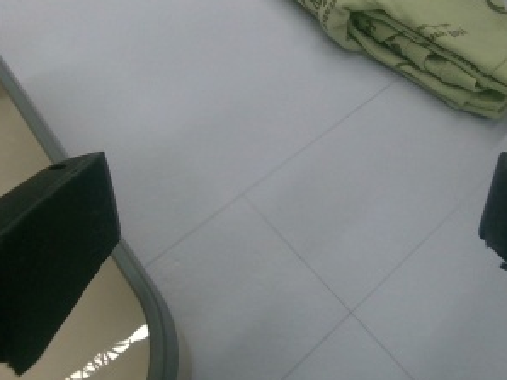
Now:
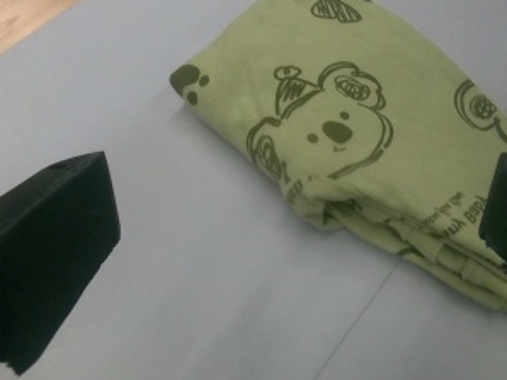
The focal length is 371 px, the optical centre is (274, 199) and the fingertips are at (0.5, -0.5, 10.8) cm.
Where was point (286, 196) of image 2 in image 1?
[322, 17]
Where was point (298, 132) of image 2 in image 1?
out of view
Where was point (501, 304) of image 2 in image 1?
[465, 99]
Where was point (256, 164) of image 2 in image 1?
[303, 1]
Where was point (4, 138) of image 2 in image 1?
out of view
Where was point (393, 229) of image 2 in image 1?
[396, 45]
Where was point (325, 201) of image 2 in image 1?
[351, 11]
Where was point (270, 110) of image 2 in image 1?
out of view
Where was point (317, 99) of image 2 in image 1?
out of view
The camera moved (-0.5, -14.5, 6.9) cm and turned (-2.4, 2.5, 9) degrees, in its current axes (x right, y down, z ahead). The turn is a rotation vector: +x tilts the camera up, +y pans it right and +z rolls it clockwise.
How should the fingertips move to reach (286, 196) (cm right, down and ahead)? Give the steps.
Match in image 1: (322, 17)
Lens distortion: small
With the camera's turn undone = (322, 17) rotated by (2.4, -2.5, -9) degrees = (276, -6)
Disparity in y = -6 - 196 = -202 px
Pixels from centre = -6 - 199 = -205 px
Depth = (focal length * move down - pixels from centre * move ahead) / disparity = (371 * (-14.5) - (-205) * 6.9) / (-202) = (-5379.5 - (-1414.5)) / (-202) = -3965 / (-202) = 19.6 cm
Right of the camera = (x - centre x) * depth / focal length = (286 - 274) * 19.6 / 371 = 0.6 cm
Down from the camera = (y - centre y) * depth / focal length = (196 - 199) * 19.6 / 371 = -0.2 cm
Offset = (right, down, depth) - fingertips = (0.6, -0.2, 19.6) - (0.5, -0.5, 10.8) = (0.1, 0.3, 8.8) cm
Would the fingertips close on that exact spot? no
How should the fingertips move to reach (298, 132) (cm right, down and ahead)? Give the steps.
Match in image 1: out of view, so can't triangulate
Estimated depth: about 19.2 cm
Right of the camera = (x - centre x) * depth / focal length = (298 - 274) * 19.2 / 371 = 1.2 cm
Down from the camera = (y - centre y) * depth / focal length = (132 - 199) * 19.2 / 371 = -3.5 cm
Offset = (right, down, depth) - fingertips = (1.2, -3.5, 19.2) - (0.5, -0.5, 10.8) = (0.7, -3.0, 8.4) cm
Would the fingertips close on that exact spot? no
